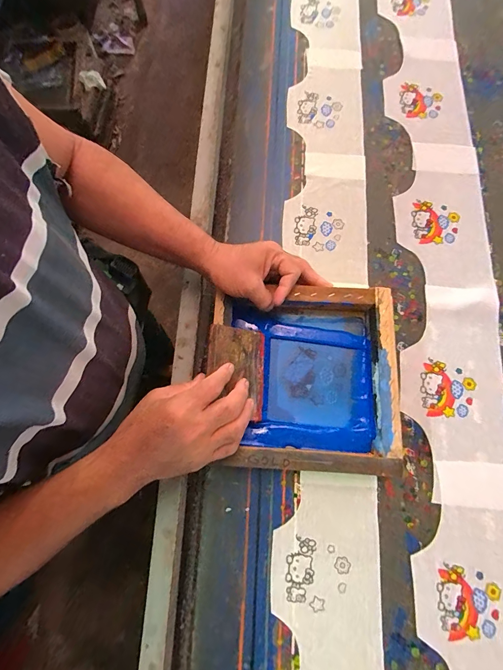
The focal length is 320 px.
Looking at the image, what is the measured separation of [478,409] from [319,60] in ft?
2.24

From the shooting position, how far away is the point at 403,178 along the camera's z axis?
1.803ft

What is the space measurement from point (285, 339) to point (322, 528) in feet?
0.83

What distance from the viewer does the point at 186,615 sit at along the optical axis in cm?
48.7

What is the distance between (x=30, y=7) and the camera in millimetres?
1262

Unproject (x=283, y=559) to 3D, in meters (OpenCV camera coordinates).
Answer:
(0.040, 0.285, 0.432)

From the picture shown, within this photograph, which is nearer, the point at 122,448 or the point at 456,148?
the point at 122,448

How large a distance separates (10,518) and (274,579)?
1.017ft

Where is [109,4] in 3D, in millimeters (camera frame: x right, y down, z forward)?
(-799, -1867, 1690)

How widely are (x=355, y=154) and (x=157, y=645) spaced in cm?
77.8

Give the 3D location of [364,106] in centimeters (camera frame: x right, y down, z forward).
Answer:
(21.0, -42.8, 57.7)

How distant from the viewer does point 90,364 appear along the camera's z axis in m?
0.36

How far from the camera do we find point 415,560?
437mm

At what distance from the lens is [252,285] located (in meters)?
0.42

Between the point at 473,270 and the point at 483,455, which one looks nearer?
the point at 483,455

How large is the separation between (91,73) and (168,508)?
5.817ft

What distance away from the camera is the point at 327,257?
51.6cm

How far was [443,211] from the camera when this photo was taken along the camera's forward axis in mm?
538

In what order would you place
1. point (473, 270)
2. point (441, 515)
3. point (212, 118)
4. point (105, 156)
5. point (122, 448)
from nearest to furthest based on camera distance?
1. point (122, 448)
2. point (105, 156)
3. point (441, 515)
4. point (473, 270)
5. point (212, 118)

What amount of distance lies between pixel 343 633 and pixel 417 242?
0.55m

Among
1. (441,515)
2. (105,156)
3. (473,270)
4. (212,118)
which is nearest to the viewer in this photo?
(105,156)

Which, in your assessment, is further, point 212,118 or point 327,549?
point 212,118

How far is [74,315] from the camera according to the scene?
1.079 ft
